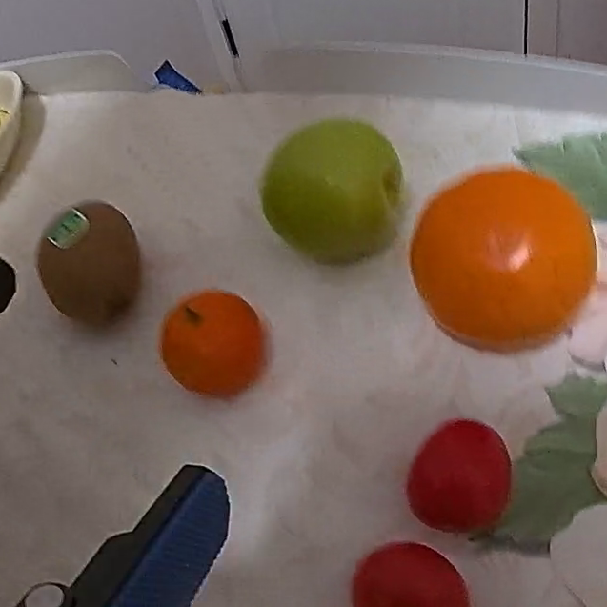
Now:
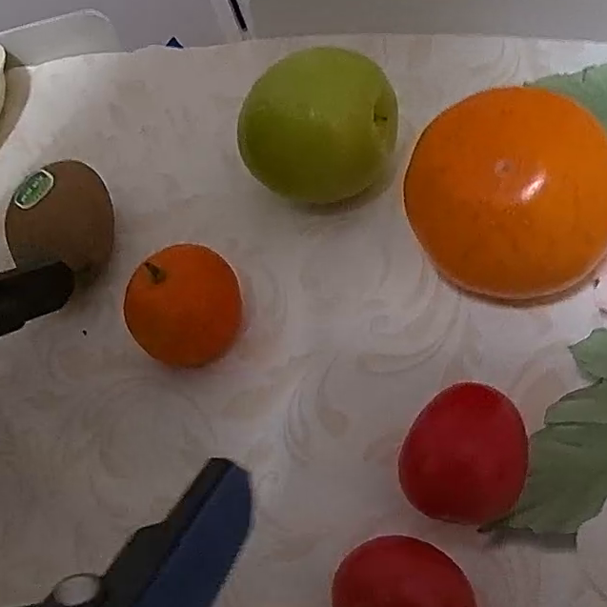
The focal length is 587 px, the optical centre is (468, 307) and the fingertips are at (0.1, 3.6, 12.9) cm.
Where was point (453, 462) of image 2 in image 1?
[451, 482]
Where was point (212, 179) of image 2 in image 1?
[230, 226]
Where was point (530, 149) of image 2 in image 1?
[517, 223]
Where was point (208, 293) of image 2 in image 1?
[237, 335]
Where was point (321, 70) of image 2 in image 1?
[338, 142]
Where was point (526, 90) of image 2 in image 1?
[515, 171]
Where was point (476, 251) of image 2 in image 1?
[470, 306]
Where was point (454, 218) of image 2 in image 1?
[452, 279]
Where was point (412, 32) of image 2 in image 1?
[412, 97]
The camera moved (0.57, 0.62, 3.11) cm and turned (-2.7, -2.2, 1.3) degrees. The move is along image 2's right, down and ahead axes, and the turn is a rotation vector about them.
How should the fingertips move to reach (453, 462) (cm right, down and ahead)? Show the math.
Match in image 1: (451, 482)
Lens distortion: small
Without the rotation = (451, 482) rotated by (2.7, 2.2, -1.3) degrees = (477, 452)
Shift in x = 477 - 453 = 24 px
Pixels from centre = 477 - 468 = 9 px
Depth = (focal length × move right - pixels from centre × move ahead) / shift = (587 × 0.57 - 9 × 3.11) / 24 = (334.59 - 27.99) / 24 = 306.6 / 24 = 12.8 cm
Right of the camera = (x - centre x) × depth / focal length = (453 - 468) × 12.8 / 587 = -0.3 cm
Down from the camera = (y - centre y) × depth / focal length = (462 - 307) × 12.8 / 587 = 3.4 cm
From the fingertips = (right, down, depth) - fingertips = (-0.3, 3.4, 12.8) - (0.1, 3.6, 12.9) = (-0.4, -0.2, -0.1) cm
Would the fingertips close on that exact spot? yes
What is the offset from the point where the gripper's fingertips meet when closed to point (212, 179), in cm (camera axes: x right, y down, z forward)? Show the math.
Match in image 1: (230, 226)
Lens distortion: too large to triangulate
Depth by eye ≈ 21.5 cm
Right of the camera ≈ -10.3 cm
Down from the camera ≈ -5.1 cm
From the fingertips = (right, down, depth) - fingertips = (-10.3, -5.1, 21.5) - (0.1, 3.6, 12.9) = (-10.4, -8.7, 8.6) cm
Would the fingertips close on that exact spot? no
